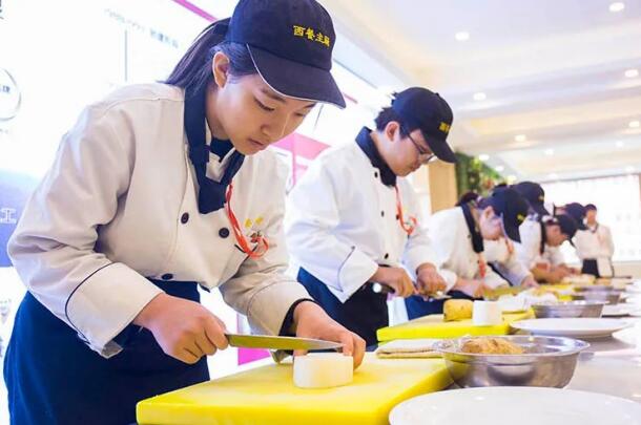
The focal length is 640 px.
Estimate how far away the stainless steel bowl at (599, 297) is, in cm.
282.6
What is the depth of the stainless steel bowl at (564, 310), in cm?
187.7
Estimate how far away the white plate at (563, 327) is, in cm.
156.2
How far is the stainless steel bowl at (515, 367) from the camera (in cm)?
94.3
